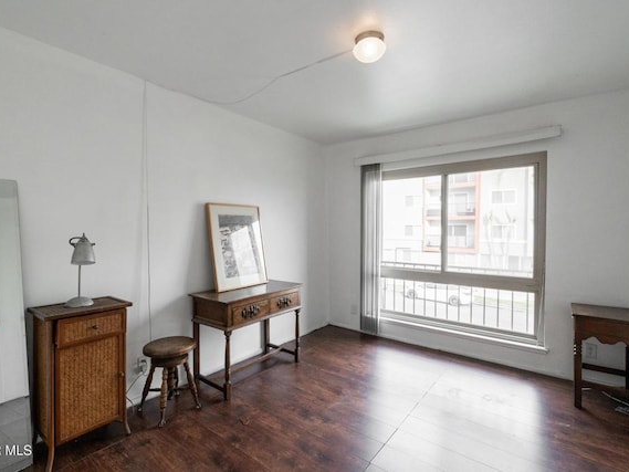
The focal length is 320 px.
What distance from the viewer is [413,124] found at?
3567 millimetres

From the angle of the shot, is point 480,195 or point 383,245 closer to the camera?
point 480,195

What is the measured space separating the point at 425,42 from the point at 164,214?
89.3 inches

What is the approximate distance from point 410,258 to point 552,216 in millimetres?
1466

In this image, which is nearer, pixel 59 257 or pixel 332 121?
pixel 59 257

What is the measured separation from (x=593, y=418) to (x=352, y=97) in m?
3.08

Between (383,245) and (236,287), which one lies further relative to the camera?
(383,245)

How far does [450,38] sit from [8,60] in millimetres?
2624

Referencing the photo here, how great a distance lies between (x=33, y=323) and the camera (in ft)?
6.22

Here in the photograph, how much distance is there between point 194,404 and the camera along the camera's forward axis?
96.9 inches

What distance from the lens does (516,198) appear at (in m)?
3.28

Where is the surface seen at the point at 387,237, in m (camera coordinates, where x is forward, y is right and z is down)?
(4.18, 0.94, 0.01)

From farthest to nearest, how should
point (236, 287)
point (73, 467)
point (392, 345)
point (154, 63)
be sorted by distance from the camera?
point (392, 345)
point (236, 287)
point (154, 63)
point (73, 467)

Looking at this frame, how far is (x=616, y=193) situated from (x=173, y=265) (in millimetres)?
3795

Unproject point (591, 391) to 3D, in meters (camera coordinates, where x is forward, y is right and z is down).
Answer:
(2.75, 2.33, 1.31)

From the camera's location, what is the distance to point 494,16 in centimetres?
174

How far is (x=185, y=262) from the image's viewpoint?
2.78 m

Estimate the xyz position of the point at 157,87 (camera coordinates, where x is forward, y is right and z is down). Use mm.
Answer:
(2538, -1271, -1196)

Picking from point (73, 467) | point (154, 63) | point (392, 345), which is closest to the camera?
point (73, 467)

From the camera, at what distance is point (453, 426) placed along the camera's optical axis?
224cm

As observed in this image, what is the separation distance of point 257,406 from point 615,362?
3.00 metres

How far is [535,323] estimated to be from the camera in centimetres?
320

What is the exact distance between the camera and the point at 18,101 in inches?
73.6
